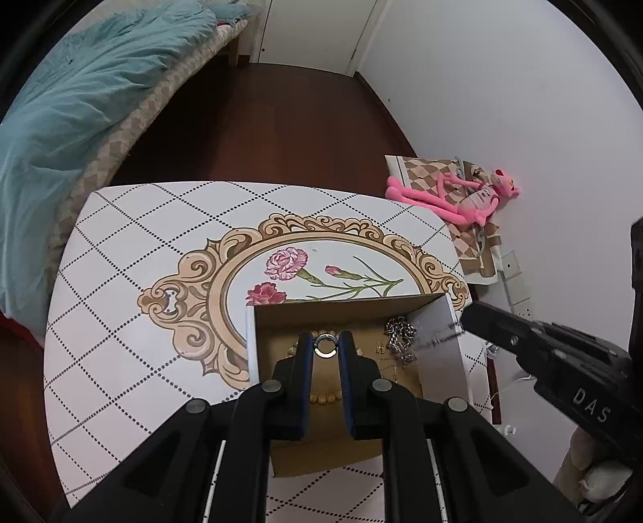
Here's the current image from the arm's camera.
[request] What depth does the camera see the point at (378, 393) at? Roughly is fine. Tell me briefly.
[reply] Somewhere near 8 cm.
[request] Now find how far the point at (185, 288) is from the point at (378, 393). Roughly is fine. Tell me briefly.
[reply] About 22 cm.
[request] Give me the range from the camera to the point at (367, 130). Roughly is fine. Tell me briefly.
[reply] Around 131 cm.
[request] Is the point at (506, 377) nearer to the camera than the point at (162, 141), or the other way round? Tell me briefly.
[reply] Should be the point at (506, 377).
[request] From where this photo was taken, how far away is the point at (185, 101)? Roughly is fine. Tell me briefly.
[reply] Around 103 cm.
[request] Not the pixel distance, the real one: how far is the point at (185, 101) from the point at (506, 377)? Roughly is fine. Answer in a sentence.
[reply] My estimate is 207 cm.
